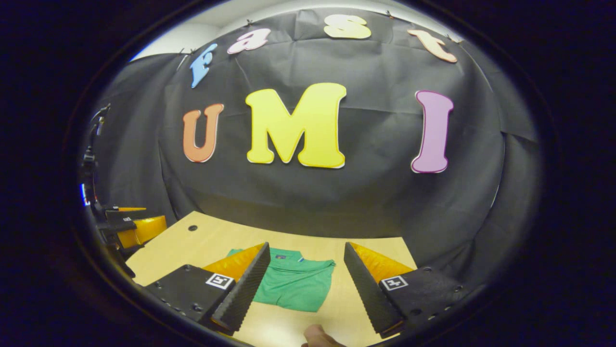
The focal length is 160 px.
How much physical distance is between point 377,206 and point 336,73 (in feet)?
1.756

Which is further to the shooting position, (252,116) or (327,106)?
(252,116)

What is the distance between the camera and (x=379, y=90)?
36.8 centimetres

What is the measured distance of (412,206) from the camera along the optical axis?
1.507 feet

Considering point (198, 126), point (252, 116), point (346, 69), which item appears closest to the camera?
point (346, 69)

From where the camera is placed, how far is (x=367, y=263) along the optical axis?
0.312 ft

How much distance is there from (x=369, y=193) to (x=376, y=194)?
0.93 inches

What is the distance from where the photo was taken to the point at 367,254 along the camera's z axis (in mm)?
109

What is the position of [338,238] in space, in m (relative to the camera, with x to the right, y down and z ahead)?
(0.125, 0.295, 0.608)

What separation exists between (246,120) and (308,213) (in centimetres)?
45.3

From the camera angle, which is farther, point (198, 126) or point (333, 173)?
point (198, 126)

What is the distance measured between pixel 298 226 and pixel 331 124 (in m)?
0.458

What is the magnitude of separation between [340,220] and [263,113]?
1.703ft

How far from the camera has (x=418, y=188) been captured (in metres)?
0.426

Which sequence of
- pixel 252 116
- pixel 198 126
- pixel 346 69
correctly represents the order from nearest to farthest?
pixel 346 69 → pixel 252 116 → pixel 198 126

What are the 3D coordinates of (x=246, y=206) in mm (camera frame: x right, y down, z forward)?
(-263, 137, 601)

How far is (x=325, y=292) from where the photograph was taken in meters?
0.330

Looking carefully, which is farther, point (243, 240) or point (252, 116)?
point (243, 240)

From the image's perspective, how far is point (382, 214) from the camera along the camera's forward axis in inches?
19.94

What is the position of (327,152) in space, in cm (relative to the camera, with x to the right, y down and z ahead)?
(5.5, -8.8, 46.5)

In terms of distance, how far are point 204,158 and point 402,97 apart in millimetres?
813

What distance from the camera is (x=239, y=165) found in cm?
55.0

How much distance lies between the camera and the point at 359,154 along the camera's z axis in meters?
0.443
